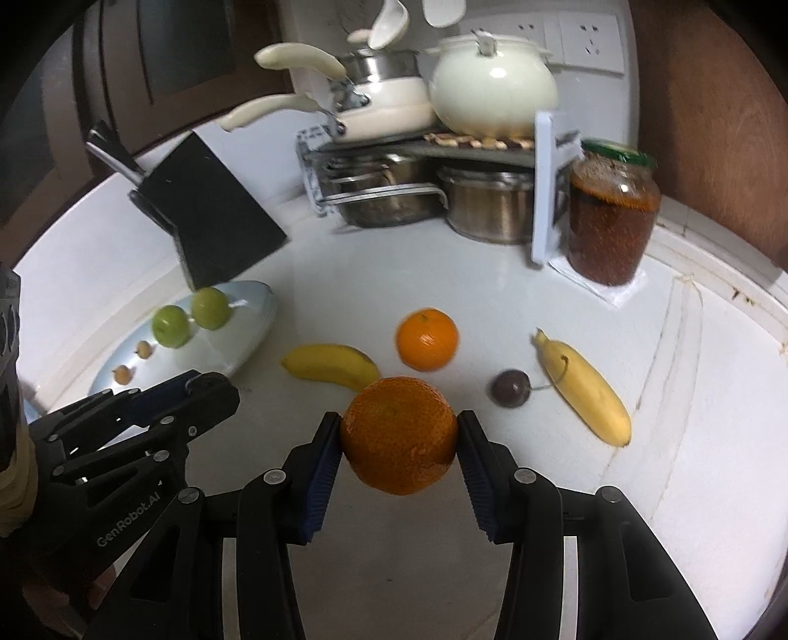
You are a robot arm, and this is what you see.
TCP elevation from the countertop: 65 mm
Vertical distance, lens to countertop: 180 mm
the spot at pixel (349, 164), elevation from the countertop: 104 mm
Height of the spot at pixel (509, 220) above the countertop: 36 mm
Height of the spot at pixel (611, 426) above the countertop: 18 mm
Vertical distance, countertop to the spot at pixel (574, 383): 23 mm
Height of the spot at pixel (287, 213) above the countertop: 24 mm
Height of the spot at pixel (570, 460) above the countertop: 0 mm
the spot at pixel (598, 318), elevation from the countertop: 0 mm
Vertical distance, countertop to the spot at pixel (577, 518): 98 mm
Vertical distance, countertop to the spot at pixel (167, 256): 64 mm
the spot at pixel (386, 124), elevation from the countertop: 155 mm
